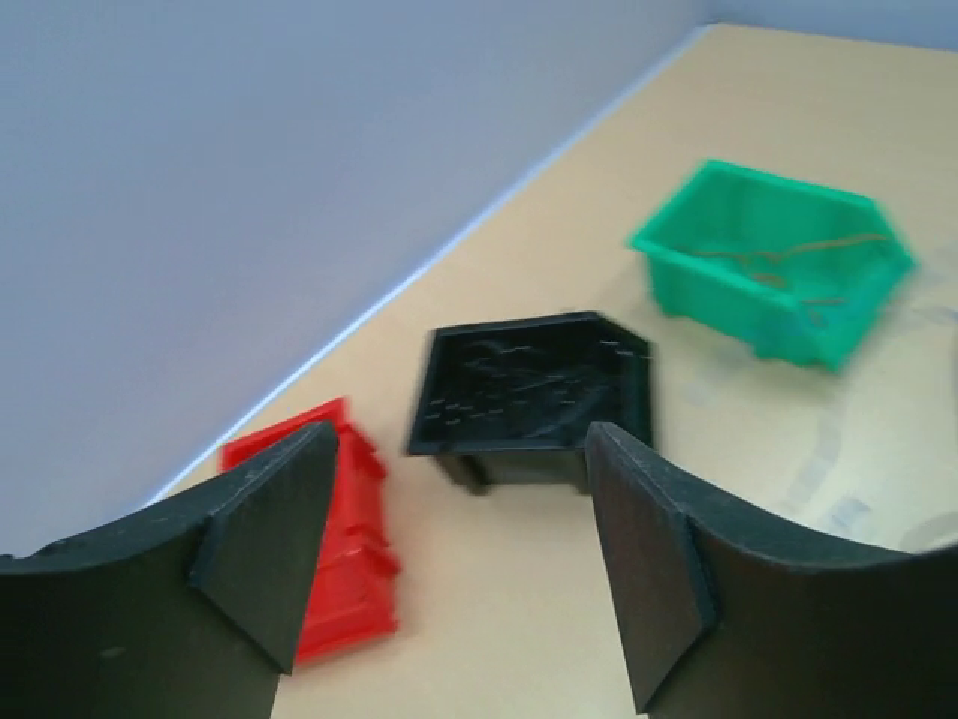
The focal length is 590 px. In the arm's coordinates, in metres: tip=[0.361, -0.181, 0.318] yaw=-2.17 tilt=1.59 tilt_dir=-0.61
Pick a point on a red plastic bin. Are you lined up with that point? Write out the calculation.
Red plastic bin: pixel (351, 610)
Going straight down, the gripper lands at: (626, 684)
Offset right in the image ≈ -0.174 m
Offset up in the image ≈ 0.049 m
Image right, in the arm's axes = (cos(yaw), sin(yaw)) = (cos(-2.17), sin(-2.17)) = (-0.564, -0.826)
Image up, in the arm's axes = (-sin(yaw), cos(yaw)) = (0.826, -0.564)
Move = offset right * image right + offset up * image up = -0.174 * (-0.564, -0.826) + 0.049 * (0.826, -0.564) = (0.139, 0.116) m
Goal = tip + move = (0.361, -0.181) + (0.139, 0.116) = (0.500, -0.065) m
Distance to move = sqrt(0.139^2 + 0.116^2) = 0.181 m
Lined up (within 0.02 m)? 0.181 >= 0.02, so no
